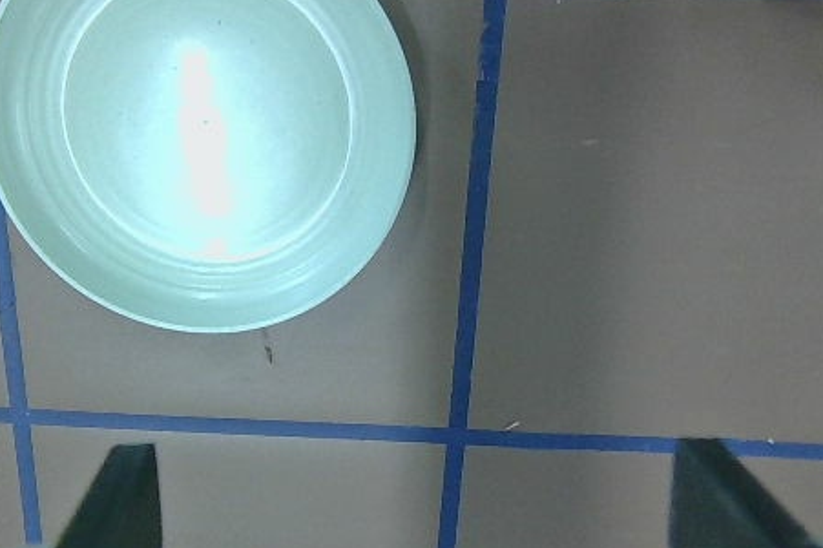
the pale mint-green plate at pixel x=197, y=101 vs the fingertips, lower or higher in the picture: Higher.
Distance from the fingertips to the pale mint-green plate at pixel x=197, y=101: 27.3 centimetres.
